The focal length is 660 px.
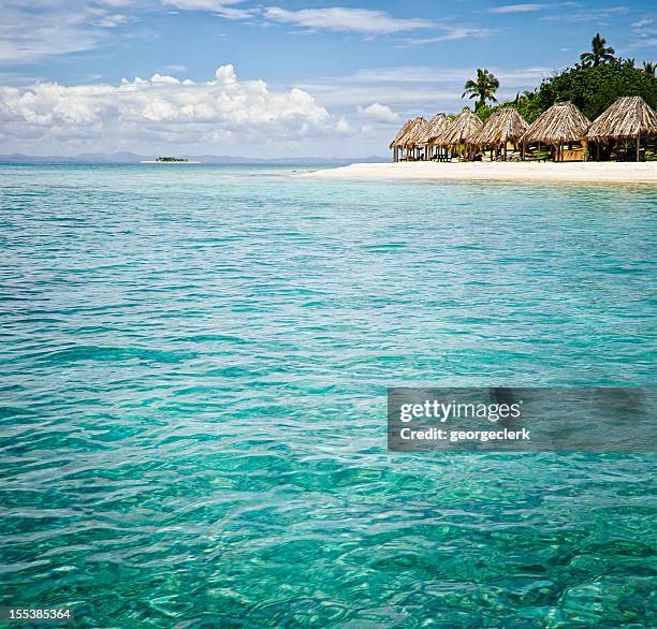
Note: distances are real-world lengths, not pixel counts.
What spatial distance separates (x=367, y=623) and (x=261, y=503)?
46.3 inches

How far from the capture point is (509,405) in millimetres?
5496

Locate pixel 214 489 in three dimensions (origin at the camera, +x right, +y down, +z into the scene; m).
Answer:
(-0.71, 1.08, 4.09)

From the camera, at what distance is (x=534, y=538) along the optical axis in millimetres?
3514

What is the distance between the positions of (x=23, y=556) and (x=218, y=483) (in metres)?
1.19

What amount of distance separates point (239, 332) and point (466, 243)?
9.06 metres

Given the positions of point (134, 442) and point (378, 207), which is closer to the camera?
point (134, 442)

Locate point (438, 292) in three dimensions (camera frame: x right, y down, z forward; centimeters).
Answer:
(165, -33, 991)

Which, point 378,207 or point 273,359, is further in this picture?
point 378,207

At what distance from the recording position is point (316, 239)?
16.8 metres

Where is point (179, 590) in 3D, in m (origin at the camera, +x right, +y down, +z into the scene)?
(-0.71, 1.32, 3.15)

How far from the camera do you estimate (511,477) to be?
4.22 meters

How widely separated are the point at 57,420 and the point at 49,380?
1026mm

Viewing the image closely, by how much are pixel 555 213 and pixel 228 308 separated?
16.2 metres

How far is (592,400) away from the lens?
5.43 meters

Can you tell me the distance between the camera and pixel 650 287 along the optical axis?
10.1 m

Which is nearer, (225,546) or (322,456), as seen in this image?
(225,546)

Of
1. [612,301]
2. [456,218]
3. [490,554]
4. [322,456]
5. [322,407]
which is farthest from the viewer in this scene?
[456,218]

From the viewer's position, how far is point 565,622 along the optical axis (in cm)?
292

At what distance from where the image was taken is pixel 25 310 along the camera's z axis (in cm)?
869

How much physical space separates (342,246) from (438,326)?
7.97 meters

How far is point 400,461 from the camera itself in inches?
177

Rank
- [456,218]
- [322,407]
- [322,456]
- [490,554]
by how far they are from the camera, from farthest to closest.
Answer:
[456,218], [322,407], [322,456], [490,554]
